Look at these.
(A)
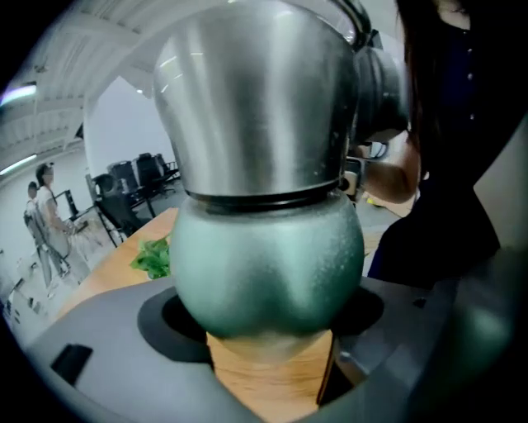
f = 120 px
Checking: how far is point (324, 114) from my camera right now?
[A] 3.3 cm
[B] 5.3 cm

[A]

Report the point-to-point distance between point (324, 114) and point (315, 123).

0.5 cm

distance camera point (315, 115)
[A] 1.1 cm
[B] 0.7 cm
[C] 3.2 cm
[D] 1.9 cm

[C]

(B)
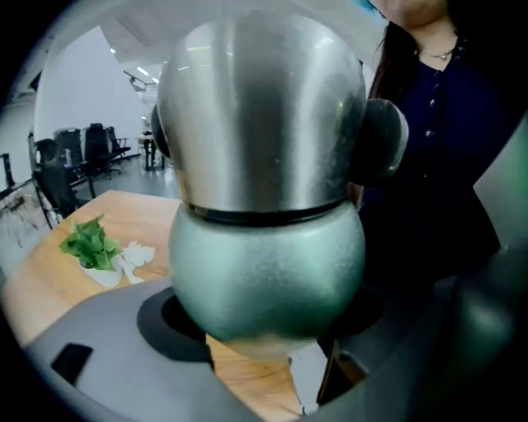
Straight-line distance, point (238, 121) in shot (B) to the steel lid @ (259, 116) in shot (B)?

0.6 cm

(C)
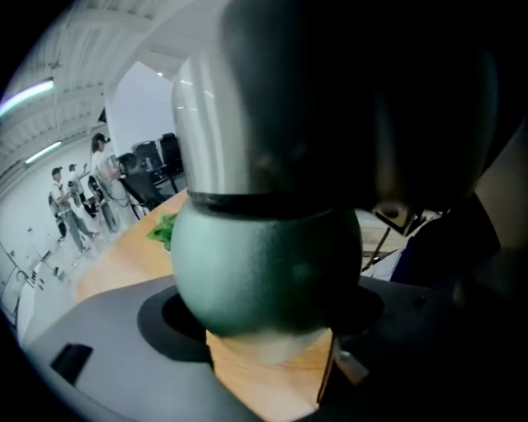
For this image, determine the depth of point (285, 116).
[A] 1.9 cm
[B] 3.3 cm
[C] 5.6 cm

[B]

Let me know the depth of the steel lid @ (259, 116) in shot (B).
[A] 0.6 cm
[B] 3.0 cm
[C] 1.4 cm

[B]

